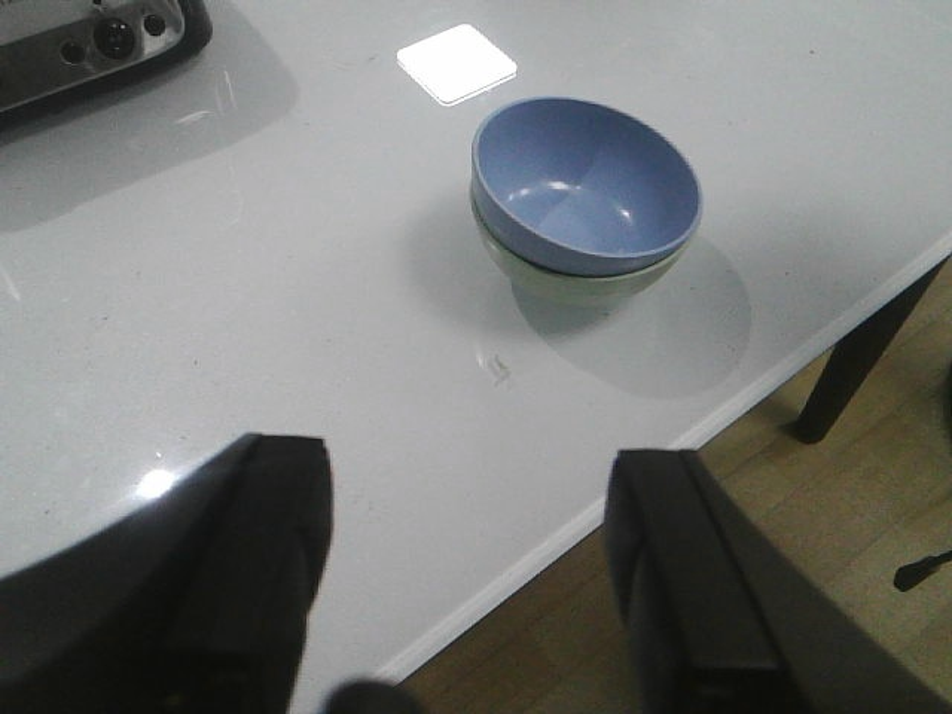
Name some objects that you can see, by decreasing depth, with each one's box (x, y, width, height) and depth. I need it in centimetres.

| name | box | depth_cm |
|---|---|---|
| black electronic device | [0, 0, 211, 118] | 52.2 |
| blue bowl | [472, 98, 229, 179] | 47.9 |
| light green bowl | [473, 205, 217, 101] | 39.6 |

